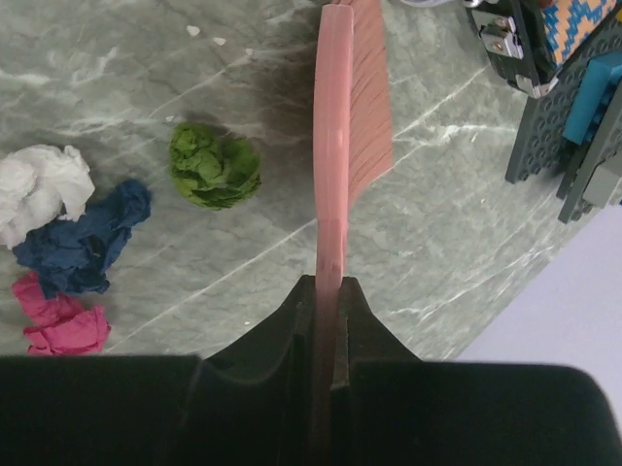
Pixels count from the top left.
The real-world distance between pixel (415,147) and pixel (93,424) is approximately 257 millimeters.
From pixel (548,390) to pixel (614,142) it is 347 millimeters.
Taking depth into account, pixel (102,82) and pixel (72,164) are 32 millimeters apart.
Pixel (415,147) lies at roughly 265 millimeters from the camera.
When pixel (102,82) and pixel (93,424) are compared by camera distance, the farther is pixel (102,82).
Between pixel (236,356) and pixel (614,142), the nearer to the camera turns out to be pixel (236,356).
